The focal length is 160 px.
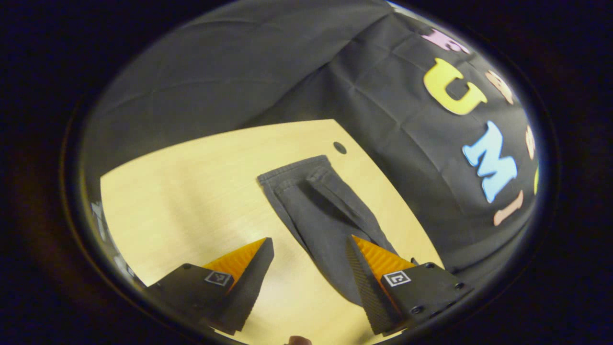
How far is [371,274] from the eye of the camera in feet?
0.238

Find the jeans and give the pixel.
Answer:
(321, 211)

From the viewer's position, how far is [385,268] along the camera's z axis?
7.6cm

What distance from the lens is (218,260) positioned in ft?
0.273

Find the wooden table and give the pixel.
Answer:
[191, 191]
